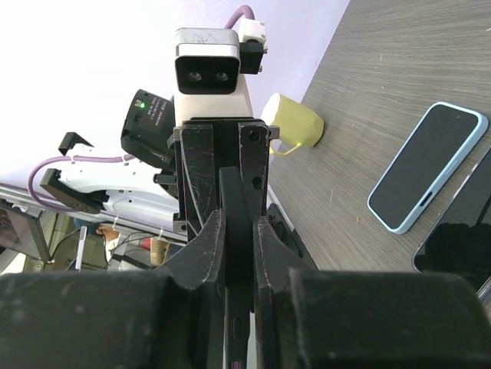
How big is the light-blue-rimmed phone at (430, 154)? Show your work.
Physical span ≈ 15.0 cm
Edges: (379, 220), (466, 108)
Apparent span = √((466 - 379)² + (220 - 108)²) = 142 px
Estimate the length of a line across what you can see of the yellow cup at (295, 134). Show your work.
Physical span ≈ 12.2 cm
Edges: (260, 116), (315, 144)
Apparent span = √((315 - 260)² + (144 - 116)²) = 62 px
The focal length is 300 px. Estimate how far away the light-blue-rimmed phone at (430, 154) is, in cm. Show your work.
Distance from the camera = focal length × physical span / apparent span = 300 × 15.0 / 142 = 31.7 cm
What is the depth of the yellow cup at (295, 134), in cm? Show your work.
Distance from the camera = focal length × physical span / apparent span = 300 × 12.2 / 62 = 59.0 cm
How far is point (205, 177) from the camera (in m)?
0.20
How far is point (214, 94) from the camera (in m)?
0.22
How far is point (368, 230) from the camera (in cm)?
39.7
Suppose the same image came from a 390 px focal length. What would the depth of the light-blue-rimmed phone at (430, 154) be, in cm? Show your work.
Distance from the camera = focal length × physical span / apparent span = 390 × 15.0 / 142 = 41.2 cm
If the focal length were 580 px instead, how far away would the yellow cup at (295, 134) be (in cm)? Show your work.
Distance from the camera = focal length × physical span / apparent span = 580 × 12.2 / 62 = 114.1 cm
